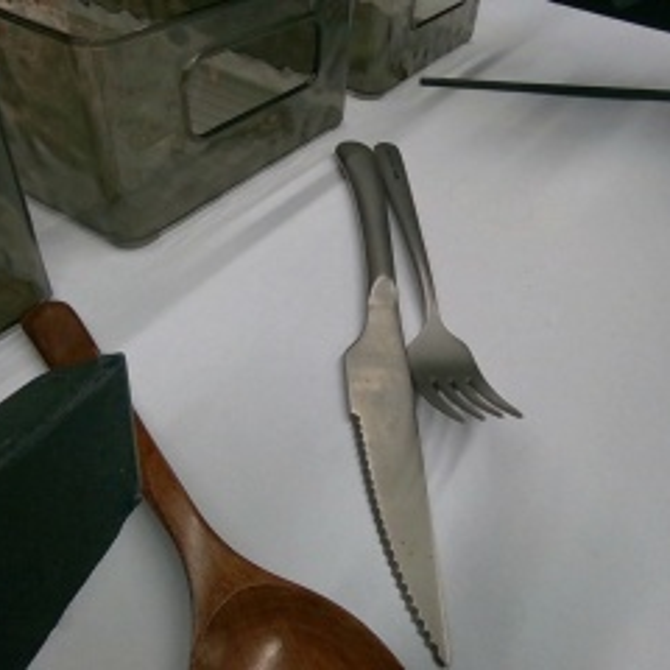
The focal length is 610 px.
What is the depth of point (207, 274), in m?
0.225
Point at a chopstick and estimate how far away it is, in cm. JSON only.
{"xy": [445, 82], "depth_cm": 37.3}
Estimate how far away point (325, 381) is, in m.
0.196
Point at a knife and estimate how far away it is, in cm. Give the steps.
Pixel: (383, 403)
Edge pixels: (350, 409), (413, 400)
Span in pixels = sqrt((413 - 350)^2 + (409 - 400)^2) = 64 px
Physical span ≈ 2.0 cm
Depth = focal length * physical span / span in pixels = 610 * 2.0 / 64 = 19.1 cm
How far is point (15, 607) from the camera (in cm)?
6.2
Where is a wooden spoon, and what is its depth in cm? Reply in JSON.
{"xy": [266, 623], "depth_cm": 12.8}
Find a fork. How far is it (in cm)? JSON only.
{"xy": [453, 383], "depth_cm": 19.7}
